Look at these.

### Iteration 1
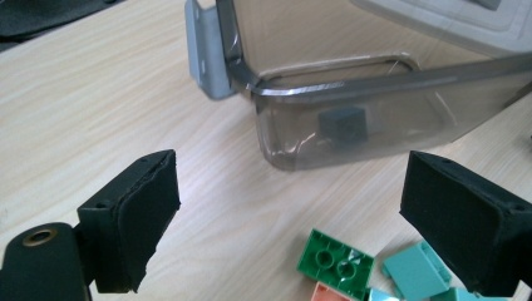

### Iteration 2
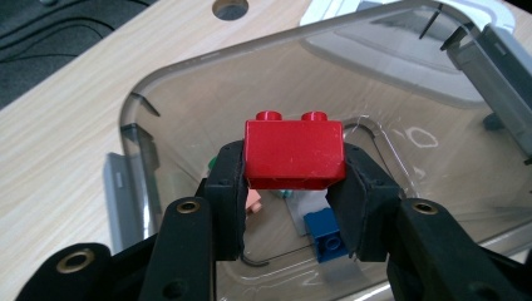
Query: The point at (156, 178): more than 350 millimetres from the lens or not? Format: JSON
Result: {"value": false}
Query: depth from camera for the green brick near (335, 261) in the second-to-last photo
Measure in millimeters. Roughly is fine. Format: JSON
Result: {"value_mm": 196}
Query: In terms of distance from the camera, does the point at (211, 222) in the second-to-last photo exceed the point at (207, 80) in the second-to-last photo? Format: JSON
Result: {"value": true}
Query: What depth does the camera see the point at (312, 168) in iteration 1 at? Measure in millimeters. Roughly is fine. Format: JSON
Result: {"value_mm": 251}
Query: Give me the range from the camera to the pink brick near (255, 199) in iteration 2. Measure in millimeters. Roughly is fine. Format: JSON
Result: {"value_mm": 240}
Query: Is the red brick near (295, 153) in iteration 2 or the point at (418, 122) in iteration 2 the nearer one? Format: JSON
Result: {"value": "red brick near (295, 153) in iteration 2"}
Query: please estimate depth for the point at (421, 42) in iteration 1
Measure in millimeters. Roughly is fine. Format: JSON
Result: {"value_mm": 332}
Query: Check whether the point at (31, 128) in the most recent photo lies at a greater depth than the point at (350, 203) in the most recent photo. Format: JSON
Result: {"value": true}
